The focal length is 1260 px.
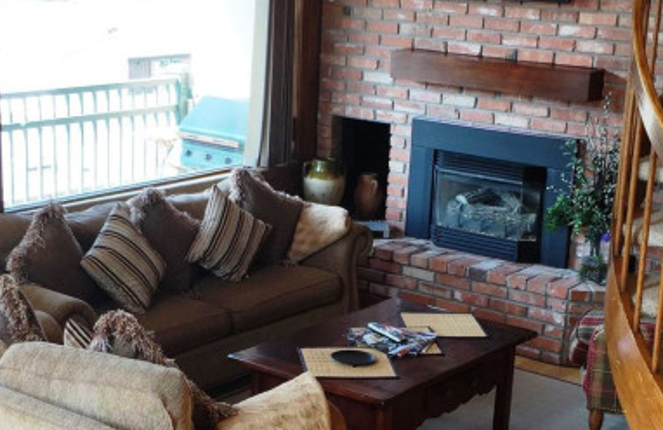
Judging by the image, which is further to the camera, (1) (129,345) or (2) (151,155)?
(2) (151,155)

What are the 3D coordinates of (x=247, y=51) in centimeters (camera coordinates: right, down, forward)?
(-49, -94, 732)

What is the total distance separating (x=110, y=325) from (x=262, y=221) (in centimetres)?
265

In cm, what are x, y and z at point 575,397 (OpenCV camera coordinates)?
(111, 83, 572)

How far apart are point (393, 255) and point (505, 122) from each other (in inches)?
36.5

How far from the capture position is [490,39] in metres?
6.66

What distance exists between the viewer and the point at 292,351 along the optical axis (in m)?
4.75

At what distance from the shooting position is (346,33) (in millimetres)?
7204

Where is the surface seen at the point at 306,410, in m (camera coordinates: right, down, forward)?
(-0.07, 0.54, 3.47)

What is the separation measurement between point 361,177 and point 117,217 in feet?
6.99

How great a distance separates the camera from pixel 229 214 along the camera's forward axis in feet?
19.3

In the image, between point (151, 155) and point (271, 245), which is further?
point (151, 155)

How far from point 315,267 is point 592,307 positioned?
1353 mm

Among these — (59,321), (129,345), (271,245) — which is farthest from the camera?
(271,245)

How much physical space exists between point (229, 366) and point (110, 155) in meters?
2.26

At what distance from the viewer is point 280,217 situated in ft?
20.3

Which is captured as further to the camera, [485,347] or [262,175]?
[262,175]

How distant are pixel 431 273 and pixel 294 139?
120cm

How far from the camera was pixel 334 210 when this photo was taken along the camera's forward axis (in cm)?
626

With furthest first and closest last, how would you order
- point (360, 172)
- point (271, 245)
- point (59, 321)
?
point (360, 172), point (271, 245), point (59, 321)

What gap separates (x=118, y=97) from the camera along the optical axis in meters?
7.40

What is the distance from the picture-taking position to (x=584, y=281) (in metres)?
6.24

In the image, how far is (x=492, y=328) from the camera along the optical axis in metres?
5.07
